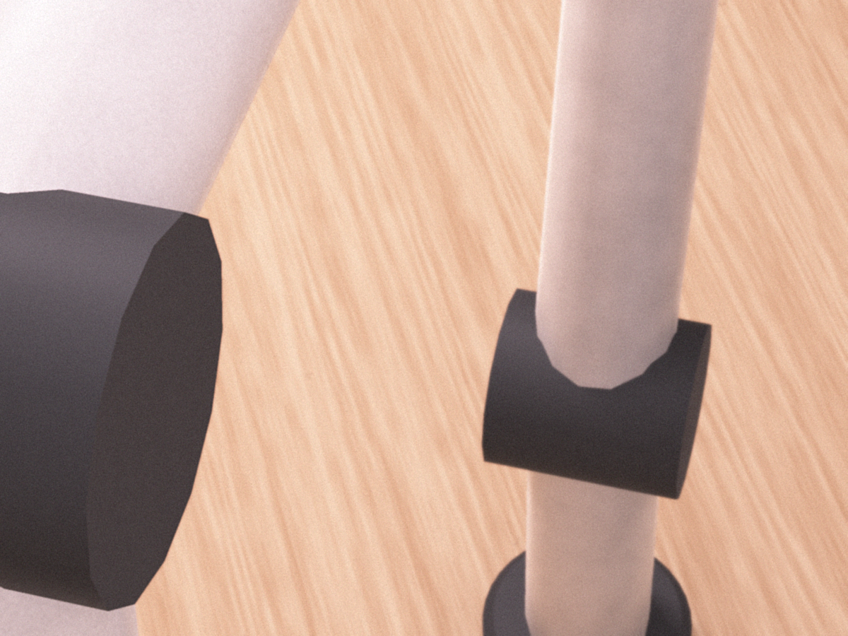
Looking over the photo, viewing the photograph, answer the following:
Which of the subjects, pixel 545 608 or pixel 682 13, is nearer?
pixel 682 13

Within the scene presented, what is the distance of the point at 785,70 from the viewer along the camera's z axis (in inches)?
45.09

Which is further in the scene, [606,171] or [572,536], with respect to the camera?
[572,536]

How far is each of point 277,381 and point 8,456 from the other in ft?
2.30

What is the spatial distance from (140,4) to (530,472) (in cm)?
49.0

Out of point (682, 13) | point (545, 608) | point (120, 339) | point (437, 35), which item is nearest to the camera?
point (120, 339)

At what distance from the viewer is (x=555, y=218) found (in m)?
0.77

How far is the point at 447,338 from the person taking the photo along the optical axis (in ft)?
3.45

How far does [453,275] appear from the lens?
3.521 ft

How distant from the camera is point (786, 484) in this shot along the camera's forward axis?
3.283ft

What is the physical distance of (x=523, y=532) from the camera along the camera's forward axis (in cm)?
98.9

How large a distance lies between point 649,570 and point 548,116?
0.31 metres

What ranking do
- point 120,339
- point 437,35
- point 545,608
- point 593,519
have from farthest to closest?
point 437,35, point 545,608, point 593,519, point 120,339

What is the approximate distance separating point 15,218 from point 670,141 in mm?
414

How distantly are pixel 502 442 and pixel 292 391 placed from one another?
24.4 cm

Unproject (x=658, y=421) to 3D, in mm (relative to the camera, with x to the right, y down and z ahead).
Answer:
(73, 32, 788)

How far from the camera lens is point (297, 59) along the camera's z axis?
115.7 cm

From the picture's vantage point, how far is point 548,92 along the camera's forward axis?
3.740 feet

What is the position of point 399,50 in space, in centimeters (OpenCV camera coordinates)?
(-1.1, -12.2, 115.9)

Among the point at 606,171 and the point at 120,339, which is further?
the point at 606,171

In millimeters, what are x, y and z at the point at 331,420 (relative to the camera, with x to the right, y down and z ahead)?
(-38, 42, 1026)

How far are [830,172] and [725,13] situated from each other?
4.23 inches

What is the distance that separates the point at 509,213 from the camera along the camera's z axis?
1095mm
